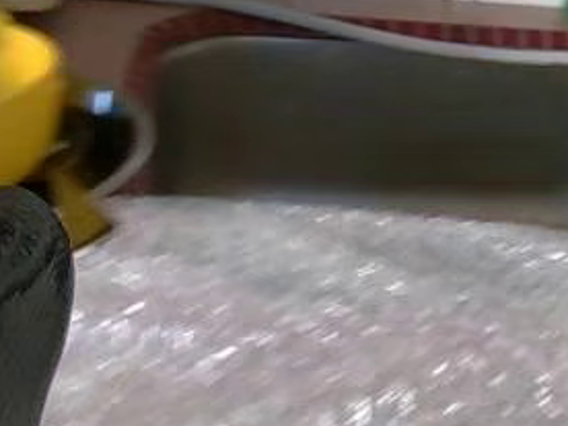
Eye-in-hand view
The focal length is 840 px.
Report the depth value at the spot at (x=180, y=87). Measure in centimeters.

54.6 centimeters.

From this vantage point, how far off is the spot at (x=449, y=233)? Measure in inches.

11.2 inches.

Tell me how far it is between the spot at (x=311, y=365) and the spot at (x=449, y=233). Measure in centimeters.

8.1 centimeters.

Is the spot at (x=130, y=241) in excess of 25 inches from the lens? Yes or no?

No.

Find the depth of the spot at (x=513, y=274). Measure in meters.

0.269 meters.

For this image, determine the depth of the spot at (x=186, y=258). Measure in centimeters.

25.9 centimeters.

